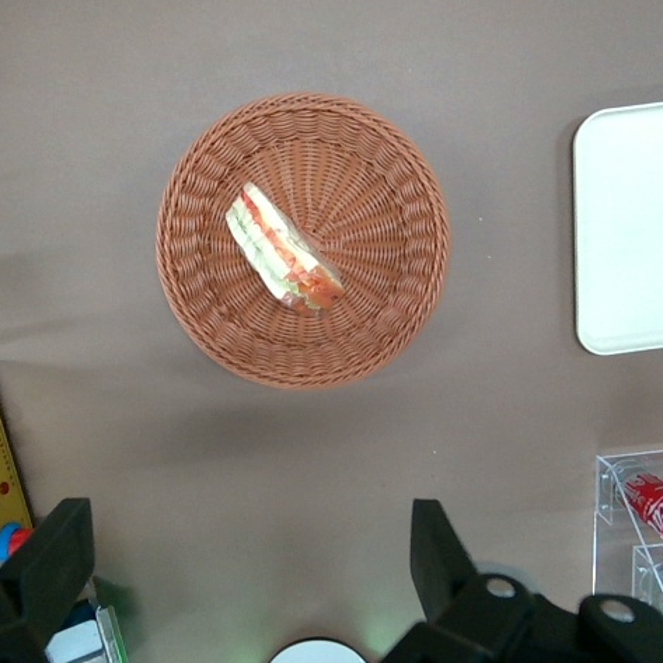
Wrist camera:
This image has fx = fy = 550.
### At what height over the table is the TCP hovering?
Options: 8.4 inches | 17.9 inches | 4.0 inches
17.9 inches

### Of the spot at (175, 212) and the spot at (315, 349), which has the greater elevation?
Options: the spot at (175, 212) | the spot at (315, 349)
the spot at (175, 212)

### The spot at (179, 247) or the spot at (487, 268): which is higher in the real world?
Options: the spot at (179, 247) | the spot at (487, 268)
the spot at (179, 247)

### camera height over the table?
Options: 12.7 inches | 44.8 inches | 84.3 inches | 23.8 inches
23.8 inches

